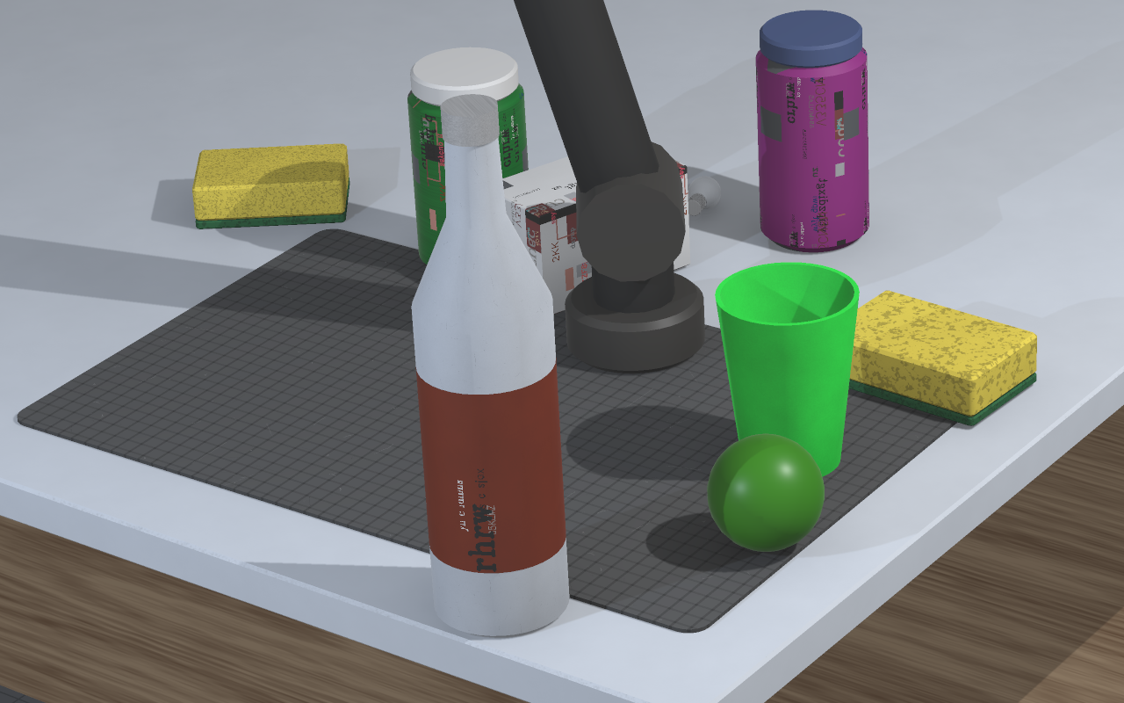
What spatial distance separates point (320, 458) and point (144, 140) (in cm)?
52.6

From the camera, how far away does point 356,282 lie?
245.5 cm

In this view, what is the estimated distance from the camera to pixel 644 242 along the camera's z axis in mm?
2281

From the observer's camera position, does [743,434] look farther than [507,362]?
Yes

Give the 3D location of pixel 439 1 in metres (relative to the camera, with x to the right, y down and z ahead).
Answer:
(-0.096, -0.274, 2.907)

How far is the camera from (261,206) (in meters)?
2.54

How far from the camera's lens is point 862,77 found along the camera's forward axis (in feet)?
7.95

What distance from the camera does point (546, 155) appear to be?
2.63m

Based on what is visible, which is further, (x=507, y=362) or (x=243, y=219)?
(x=243, y=219)

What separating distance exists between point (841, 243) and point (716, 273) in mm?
87

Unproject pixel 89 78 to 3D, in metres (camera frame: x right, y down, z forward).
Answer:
(-0.357, -0.206, 2.801)

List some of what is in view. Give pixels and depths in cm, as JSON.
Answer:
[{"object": "sponge", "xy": [271, 186], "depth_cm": 253.3}, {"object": "bottle", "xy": [488, 401], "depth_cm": 197.8}]

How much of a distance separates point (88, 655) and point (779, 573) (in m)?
1.28

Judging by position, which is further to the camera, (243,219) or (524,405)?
(243,219)

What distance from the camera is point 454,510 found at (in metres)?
2.02

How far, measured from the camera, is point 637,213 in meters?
2.27

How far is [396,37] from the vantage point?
2.85 m

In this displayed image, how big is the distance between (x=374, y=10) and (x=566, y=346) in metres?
0.62
